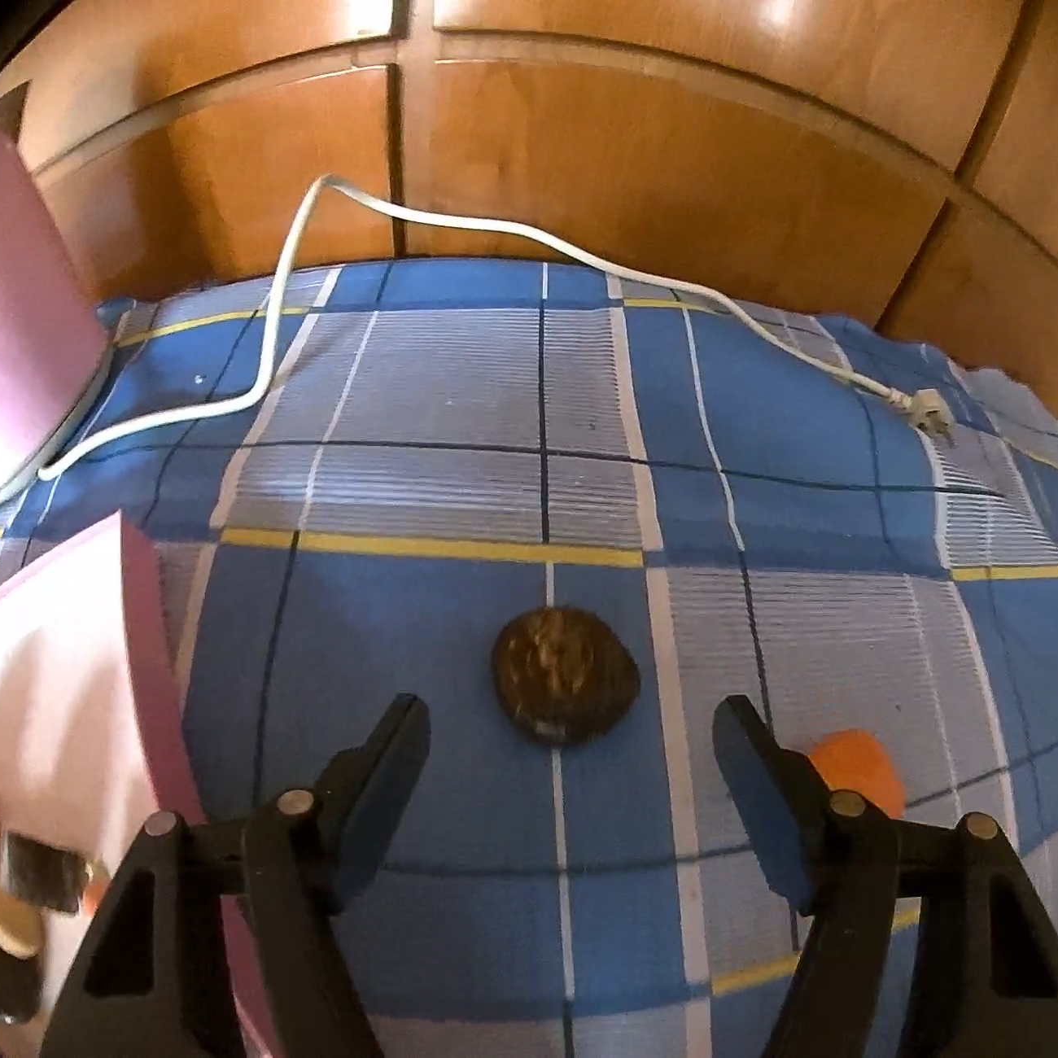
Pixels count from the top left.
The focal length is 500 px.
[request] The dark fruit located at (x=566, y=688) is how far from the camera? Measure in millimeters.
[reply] The camera is 138 mm from the dark fruit located at (x=566, y=688).
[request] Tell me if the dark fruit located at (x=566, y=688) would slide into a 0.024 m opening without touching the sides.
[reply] No
